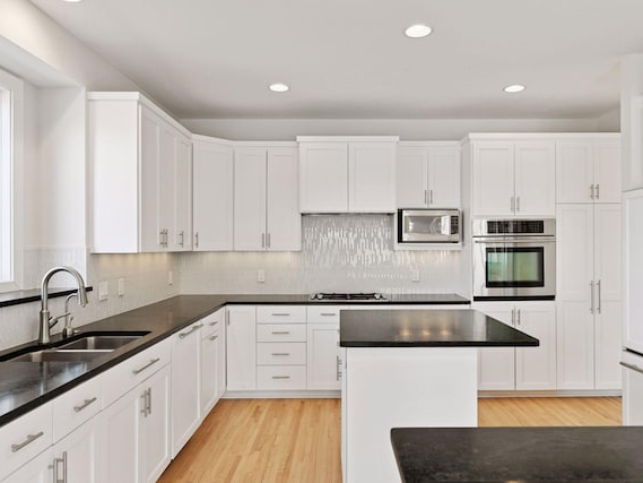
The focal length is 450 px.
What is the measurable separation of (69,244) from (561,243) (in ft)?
12.8

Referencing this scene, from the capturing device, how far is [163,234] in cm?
343

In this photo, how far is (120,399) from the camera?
6.83 ft

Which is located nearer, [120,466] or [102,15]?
[120,466]

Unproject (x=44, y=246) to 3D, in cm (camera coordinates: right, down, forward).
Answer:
(-168, 3, 279)

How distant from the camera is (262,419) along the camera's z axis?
3.61m

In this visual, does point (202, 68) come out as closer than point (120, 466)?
No

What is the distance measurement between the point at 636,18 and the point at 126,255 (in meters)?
3.67

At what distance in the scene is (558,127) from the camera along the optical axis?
455cm

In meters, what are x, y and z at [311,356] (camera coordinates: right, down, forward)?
(-0.09, 1.03, 4.03)

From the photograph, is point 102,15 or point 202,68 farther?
point 202,68

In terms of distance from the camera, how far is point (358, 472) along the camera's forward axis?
7.37 ft

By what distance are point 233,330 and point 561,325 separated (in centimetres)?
295

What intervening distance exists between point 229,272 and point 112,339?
2.05 m

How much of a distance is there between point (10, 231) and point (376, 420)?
2256 millimetres

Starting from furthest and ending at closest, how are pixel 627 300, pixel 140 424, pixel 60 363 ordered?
1. pixel 627 300
2. pixel 140 424
3. pixel 60 363

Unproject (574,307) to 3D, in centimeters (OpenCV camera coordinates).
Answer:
(230, 59, 399)

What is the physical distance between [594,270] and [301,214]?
9.05 feet

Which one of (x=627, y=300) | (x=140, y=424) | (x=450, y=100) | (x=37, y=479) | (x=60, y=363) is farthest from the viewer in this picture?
(x=450, y=100)

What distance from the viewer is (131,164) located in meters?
2.95

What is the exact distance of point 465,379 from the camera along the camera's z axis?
7.33 feet

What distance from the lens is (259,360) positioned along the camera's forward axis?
4.05 metres

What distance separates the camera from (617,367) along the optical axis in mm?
3957
